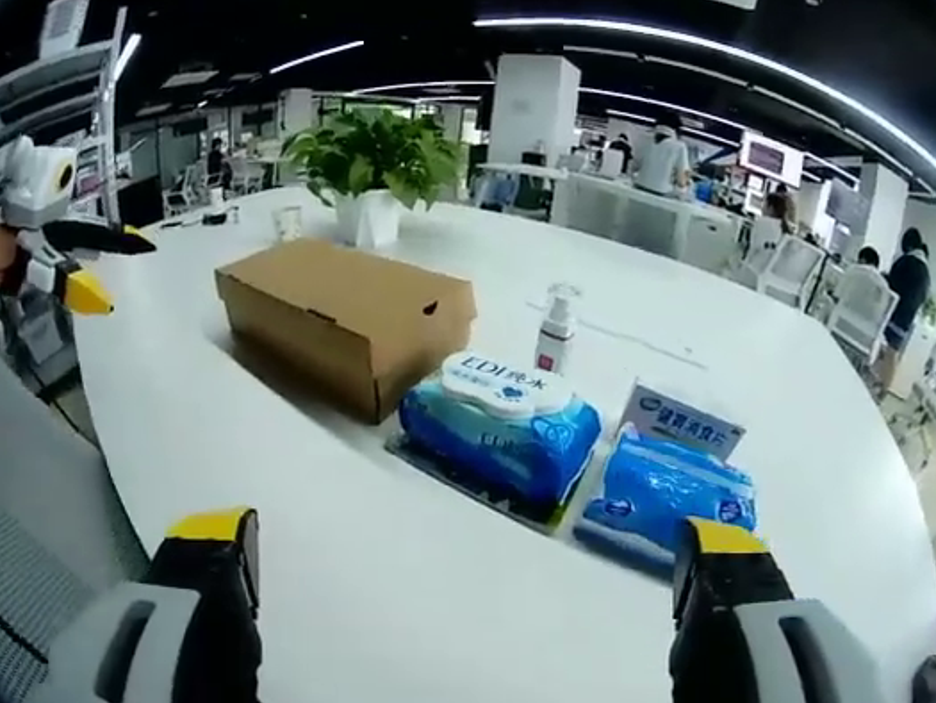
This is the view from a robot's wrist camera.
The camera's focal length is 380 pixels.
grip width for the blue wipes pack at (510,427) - 9 centimeters
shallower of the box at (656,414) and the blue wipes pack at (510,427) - The blue wipes pack
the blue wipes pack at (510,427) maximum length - 14 centimeters
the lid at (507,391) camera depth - 27 centimeters
